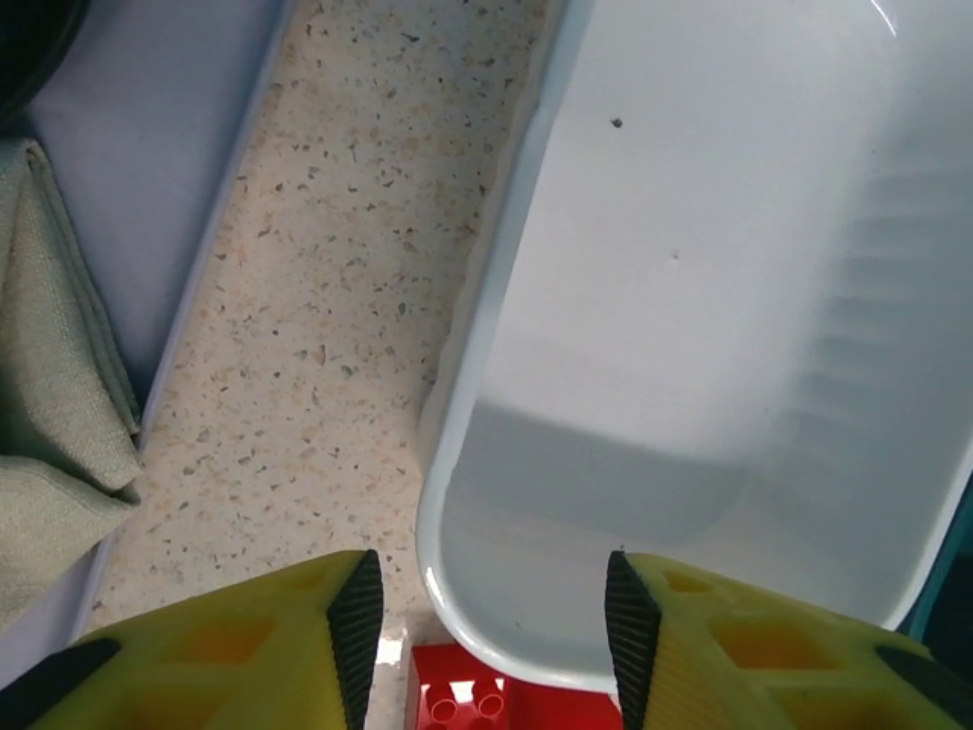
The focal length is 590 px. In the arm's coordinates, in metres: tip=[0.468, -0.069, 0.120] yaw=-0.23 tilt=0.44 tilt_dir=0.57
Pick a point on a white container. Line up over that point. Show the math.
White container: pixel (710, 373)
Where the gripper would land: (438, 489)
Offset right in the picture ≈ 0.117 m
Offset up in the picture ≈ 0.009 m
Picture right, in the arm's axes = (cos(yaw), sin(yaw)) = (cos(-0.23), sin(-0.23)) = (0.974, -0.228)
Picture up, in the arm's axes = (-sin(yaw), cos(yaw)) = (0.228, 0.974)
Move = offset right · picture right + offset up · picture up = 0.117 · (0.974, -0.228) + 0.009 · (0.228, 0.974) = (0.116, -0.018) m
New position = tip + move = (0.468, -0.069) + (0.116, -0.018) = (0.584, -0.087) m
Distance to move = √(0.116² + (-0.018)²) = 0.117 m
Lined up before moving (within 0.02 m)? 0.117 ≥ 0.02, so no
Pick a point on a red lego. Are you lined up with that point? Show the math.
Red lego: pixel (458, 692)
Where the gripper would land: (438, 489)
Offset right in the picture ≈ 0.016 m
Offset up in the picture ≈ -0.092 m
Picture right, in the arm's axes = (cos(yaw), sin(yaw)) = (cos(-0.23), sin(-0.23)) = (0.974, -0.228)
Picture up, in the arm's axes = (-sin(yaw), cos(yaw)) = (0.228, 0.974)
Move = offset right · picture right + offset up · picture up = 0.016 · (0.974, -0.228) + (-0.092) · (0.228, 0.974) = (-0.005, -0.093) m
New position = tip + move = (0.468, -0.069) + (-0.005, -0.093) = (0.463, -0.162) m
Distance to move = √((-0.005)² + (-0.093)²) = 0.093 m
Lined up (within 0.02 m)? 0.093 ≥ 0.02, so no
